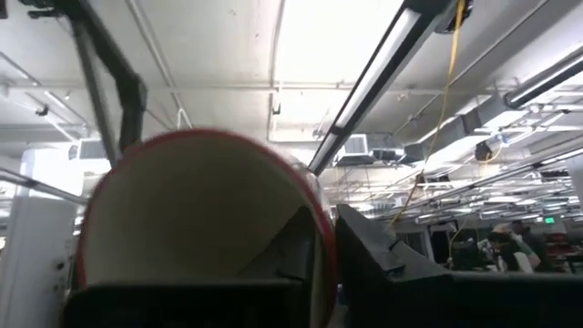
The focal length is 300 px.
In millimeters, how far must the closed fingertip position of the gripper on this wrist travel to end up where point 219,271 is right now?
55

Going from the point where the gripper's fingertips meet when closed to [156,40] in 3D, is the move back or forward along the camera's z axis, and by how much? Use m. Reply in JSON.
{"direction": "forward", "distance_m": 1.874}

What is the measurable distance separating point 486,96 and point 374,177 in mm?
2032

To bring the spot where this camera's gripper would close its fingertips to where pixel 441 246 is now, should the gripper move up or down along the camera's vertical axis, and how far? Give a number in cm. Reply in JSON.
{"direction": "down", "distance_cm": 115.9}

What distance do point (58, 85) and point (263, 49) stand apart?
198.8 cm

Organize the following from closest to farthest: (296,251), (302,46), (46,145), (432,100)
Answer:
(296,251) < (302,46) < (432,100) < (46,145)

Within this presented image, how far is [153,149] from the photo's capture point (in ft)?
0.35

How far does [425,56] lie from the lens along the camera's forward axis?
215.2 cm

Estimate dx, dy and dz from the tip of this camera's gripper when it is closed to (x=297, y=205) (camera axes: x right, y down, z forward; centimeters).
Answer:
(-0.9, -0.3, 0.8)

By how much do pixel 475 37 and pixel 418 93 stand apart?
24.98 inches

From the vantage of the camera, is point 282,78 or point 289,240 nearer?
point 289,240

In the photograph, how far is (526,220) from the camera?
14.038 ft

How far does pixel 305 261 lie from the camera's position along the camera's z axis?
64mm

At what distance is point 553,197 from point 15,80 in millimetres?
6546

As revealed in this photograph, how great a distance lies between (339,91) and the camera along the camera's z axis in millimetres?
2582

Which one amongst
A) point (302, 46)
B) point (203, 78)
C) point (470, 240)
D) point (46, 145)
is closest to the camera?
point (302, 46)

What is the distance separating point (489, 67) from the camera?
7.431ft

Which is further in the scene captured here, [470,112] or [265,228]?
[470,112]

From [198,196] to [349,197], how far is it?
14.726 feet

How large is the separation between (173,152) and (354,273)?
7.5 cm

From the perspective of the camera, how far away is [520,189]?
436.1 cm

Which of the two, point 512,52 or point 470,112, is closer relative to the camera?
point 512,52

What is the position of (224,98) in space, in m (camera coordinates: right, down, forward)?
(-0.599, -0.590, 2.614)

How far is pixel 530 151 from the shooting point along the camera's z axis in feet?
11.96

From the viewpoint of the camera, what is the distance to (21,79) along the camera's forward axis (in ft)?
8.34

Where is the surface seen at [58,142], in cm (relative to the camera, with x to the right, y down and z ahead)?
(-260.8, -25.7, 326.8)

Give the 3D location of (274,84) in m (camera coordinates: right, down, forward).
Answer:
(-0.147, -0.674, 2.455)
